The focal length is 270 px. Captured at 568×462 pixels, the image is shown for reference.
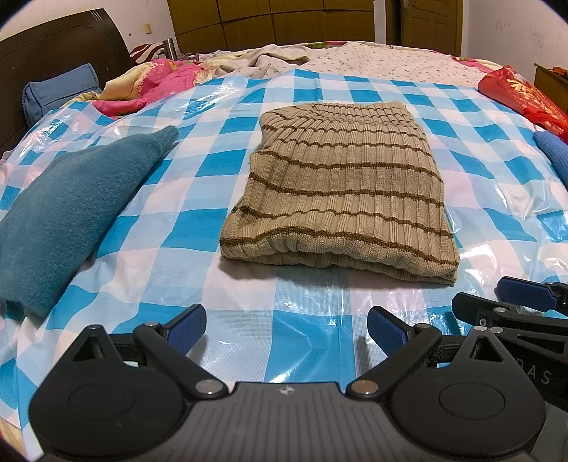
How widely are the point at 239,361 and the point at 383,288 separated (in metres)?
0.111

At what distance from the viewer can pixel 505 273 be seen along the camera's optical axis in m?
0.167

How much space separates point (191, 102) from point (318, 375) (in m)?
0.520

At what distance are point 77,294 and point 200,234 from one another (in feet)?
0.445

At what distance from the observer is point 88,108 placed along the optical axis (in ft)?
1.552

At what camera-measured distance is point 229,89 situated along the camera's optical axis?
471 millimetres

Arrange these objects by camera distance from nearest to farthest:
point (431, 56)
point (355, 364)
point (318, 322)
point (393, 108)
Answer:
point (355, 364) → point (318, 322) → point (393, 108) → point (431, 56)

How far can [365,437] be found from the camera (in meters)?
0.043

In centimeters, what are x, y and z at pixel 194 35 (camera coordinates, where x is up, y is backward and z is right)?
(174.0, -154.3, -75.7)

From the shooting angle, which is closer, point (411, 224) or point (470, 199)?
point (411, 224)

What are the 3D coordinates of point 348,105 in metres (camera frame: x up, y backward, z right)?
(0.188, -0.307, 0.081)

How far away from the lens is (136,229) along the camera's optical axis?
0.804 ft

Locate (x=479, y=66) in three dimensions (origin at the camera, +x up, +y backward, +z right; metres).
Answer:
(0.801, -0.716, 0.848)

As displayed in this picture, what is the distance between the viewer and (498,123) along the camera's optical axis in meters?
0.325

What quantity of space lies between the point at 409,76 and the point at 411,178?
0.587 meters

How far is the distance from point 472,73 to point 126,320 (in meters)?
1.109

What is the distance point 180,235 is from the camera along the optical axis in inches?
9.06

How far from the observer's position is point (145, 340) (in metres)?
0.076

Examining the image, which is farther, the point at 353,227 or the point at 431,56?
the point at 431,56

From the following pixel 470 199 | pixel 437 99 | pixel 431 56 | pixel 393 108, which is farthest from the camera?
pixel 431 56

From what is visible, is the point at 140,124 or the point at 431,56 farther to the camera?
the point at 431,56

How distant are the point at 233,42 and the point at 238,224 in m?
2.218

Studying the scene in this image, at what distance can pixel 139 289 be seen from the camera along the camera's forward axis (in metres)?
0.194
